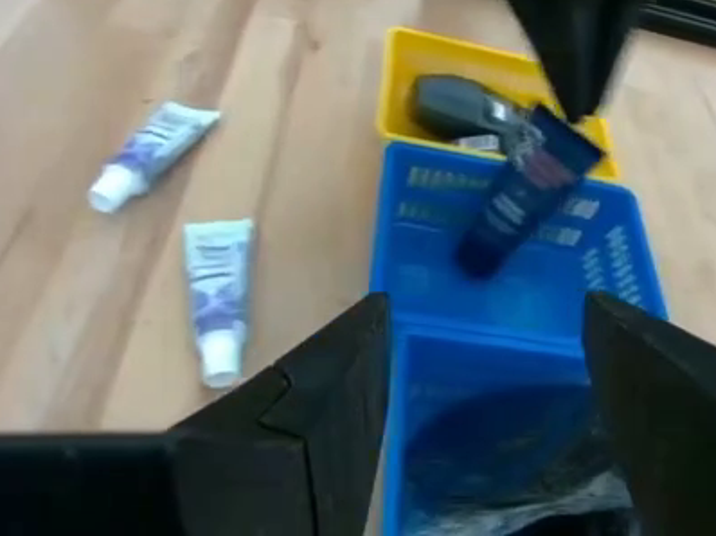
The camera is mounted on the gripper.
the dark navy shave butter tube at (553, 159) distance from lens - 29 cm
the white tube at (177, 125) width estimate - 3 cm
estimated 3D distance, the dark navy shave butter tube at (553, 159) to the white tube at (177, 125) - 23 cm
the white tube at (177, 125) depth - 35 cm
